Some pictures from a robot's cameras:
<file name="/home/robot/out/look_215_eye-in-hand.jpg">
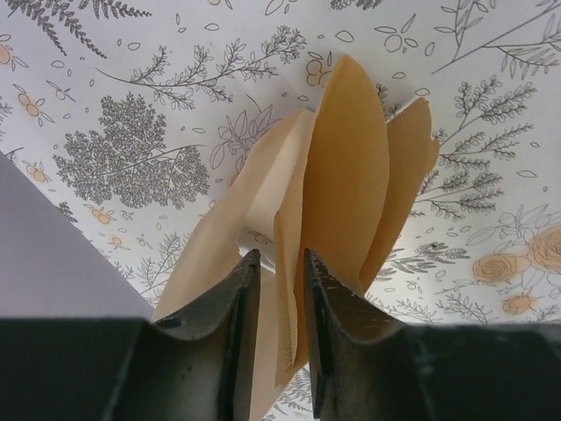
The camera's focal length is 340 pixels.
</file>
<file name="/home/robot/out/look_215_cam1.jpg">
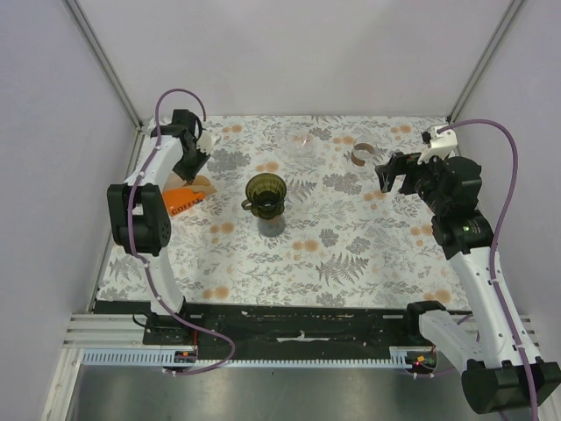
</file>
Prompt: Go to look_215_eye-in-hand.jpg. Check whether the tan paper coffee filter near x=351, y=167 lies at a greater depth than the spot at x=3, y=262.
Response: No

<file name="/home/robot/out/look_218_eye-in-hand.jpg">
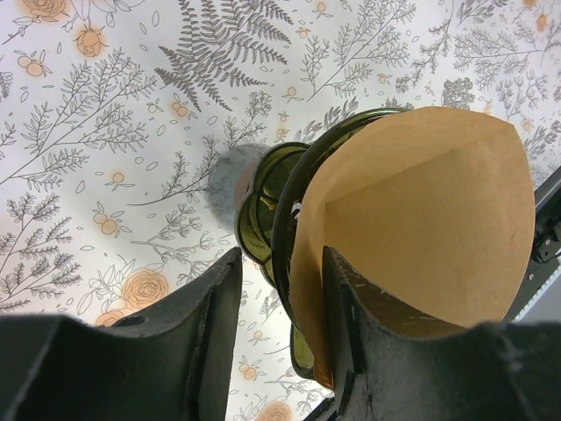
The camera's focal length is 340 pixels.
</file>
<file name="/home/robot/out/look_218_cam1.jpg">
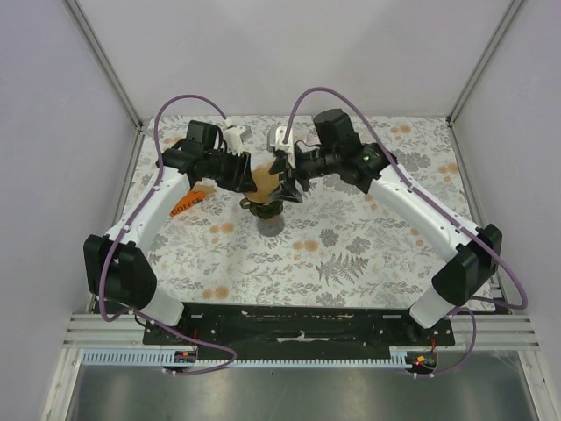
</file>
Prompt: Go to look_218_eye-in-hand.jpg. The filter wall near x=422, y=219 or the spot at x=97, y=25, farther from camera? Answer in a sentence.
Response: That's the spot at x=97, y=25.

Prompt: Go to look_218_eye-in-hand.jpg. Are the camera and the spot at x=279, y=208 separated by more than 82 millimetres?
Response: Yes

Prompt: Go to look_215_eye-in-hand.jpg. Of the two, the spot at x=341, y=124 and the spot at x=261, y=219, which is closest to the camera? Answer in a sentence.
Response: That would be the spot at x=341, y=124.

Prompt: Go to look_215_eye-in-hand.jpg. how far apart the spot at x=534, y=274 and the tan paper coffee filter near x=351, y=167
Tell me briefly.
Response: Approximately 168 millimetres.

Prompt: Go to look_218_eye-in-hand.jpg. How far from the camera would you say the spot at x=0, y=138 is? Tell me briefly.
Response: About 254 millimetres from the camera.

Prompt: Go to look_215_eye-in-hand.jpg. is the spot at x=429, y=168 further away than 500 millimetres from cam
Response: No

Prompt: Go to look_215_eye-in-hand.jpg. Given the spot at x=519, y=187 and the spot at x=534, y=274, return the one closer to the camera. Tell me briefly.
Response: The spot at x=519, y=187, I think.

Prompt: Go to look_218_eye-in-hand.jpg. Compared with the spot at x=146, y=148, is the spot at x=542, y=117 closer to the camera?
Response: No

